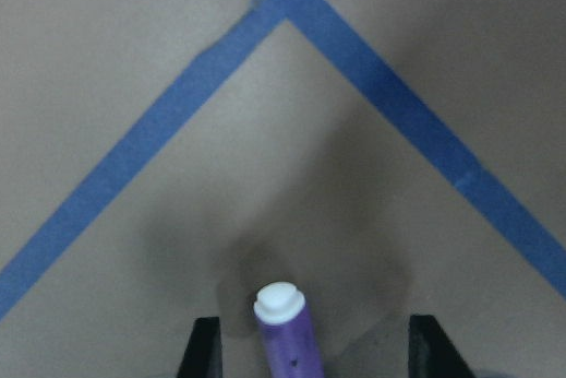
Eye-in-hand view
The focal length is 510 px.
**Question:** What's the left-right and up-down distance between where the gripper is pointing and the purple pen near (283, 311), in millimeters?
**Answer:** 10 to the left, then 15 up

